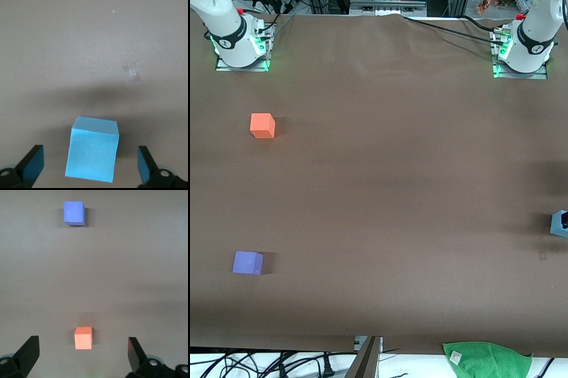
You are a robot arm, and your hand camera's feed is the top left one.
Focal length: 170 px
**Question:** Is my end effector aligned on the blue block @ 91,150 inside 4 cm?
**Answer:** Yes

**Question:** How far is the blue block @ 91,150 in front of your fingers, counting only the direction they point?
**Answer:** 0.04 m

